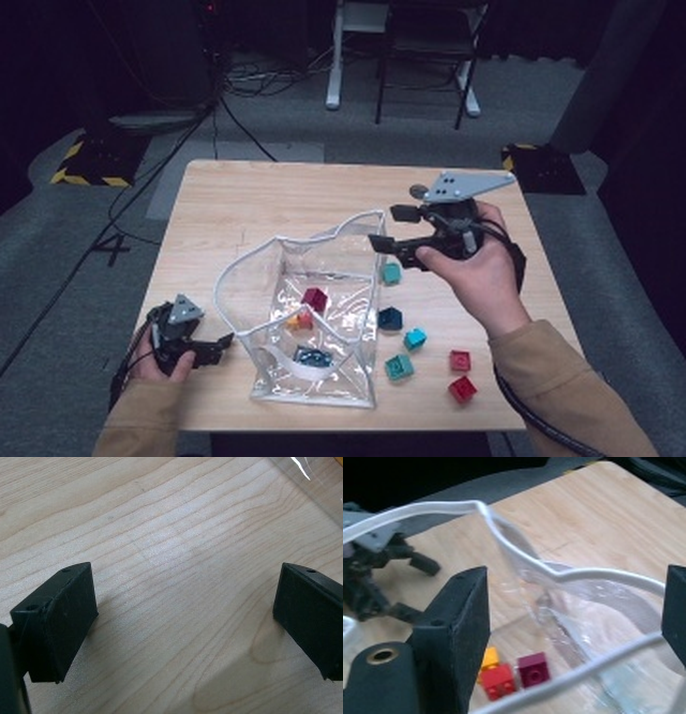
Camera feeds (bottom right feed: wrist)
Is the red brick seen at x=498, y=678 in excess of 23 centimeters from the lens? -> Yep.
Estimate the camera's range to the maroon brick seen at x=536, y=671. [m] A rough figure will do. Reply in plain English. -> The distance between the lens and the maroon brick seen at x=536, y=671 is 0.34 meters.
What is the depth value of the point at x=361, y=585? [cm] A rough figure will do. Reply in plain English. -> Measured from the camera, the point at x=361, y=585 is 38 centimeters away.
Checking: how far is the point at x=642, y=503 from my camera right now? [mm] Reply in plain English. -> The distance between the lens and the point at x=642, y=503 is 537 millimeters.
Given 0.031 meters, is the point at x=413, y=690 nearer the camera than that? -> Nope.
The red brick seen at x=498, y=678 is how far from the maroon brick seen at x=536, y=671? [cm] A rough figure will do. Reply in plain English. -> The real-world distance between the maroon brick seen at x=536, y=671 and the red brick seen at x=498, y=678 is approximately 4 centimeters.
